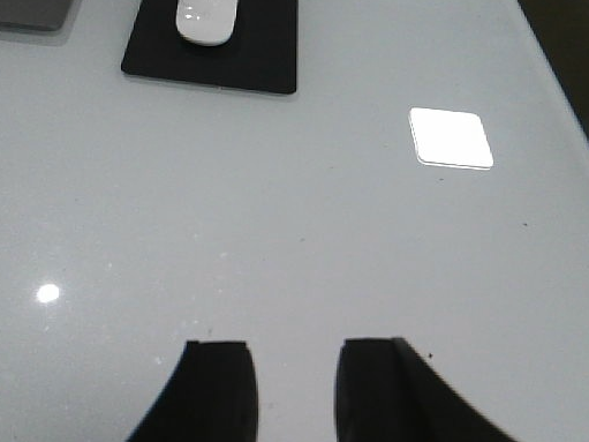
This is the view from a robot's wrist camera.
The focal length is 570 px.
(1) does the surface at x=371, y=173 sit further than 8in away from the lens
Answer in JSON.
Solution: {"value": true}
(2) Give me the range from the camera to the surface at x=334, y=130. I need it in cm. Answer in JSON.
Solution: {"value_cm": 51.6}
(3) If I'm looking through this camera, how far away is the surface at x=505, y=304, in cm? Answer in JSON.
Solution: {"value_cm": 42.5}
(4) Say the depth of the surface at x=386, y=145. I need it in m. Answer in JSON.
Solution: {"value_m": 0.514}
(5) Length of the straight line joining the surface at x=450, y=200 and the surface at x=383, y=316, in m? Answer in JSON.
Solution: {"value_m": 0.137}
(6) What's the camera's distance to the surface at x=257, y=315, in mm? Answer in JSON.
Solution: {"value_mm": 386}
